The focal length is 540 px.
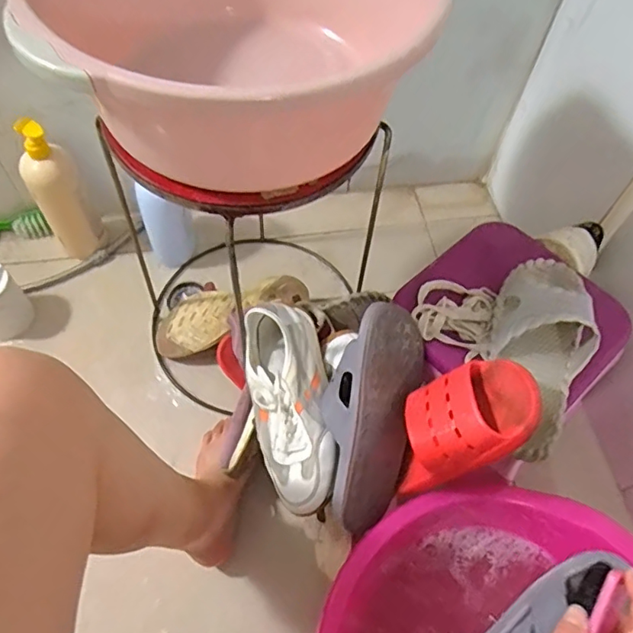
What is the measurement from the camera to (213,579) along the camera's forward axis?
730 mm

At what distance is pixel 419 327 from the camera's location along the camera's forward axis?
24.95 inches

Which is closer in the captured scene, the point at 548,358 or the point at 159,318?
the point at 548,358

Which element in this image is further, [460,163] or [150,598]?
[460,163]

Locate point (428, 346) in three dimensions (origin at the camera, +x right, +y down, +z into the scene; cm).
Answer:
(13.2, 3.5, 63.7)

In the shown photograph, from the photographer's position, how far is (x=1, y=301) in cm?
83.6

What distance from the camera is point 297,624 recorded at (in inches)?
28.00

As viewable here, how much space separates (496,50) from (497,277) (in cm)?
43.5

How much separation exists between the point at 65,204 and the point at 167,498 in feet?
1.834

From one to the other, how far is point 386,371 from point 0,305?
61.0 centimetres

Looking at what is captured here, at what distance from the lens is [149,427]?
83.7 cm

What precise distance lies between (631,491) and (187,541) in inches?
24.37

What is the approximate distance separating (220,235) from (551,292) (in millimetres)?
602

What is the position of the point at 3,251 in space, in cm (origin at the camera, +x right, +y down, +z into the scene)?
(-58.0, -12.1, 100.9)

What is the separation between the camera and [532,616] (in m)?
0.428

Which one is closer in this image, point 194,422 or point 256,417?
point 256,417

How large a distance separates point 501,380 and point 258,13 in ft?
1.643

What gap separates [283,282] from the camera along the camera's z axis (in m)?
0.886

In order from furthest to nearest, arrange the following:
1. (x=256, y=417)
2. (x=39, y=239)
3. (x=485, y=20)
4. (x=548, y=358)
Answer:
(x=39, y=239)
(x=485, y=20)
(x=256, y=417)
(x=548, y=358)

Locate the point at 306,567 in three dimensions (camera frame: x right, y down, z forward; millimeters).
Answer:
(-14, 339, 736)

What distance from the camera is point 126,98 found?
37.2cm

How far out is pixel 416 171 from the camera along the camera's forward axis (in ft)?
3.449

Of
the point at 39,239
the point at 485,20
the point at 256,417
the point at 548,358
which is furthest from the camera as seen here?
the point at 39,239
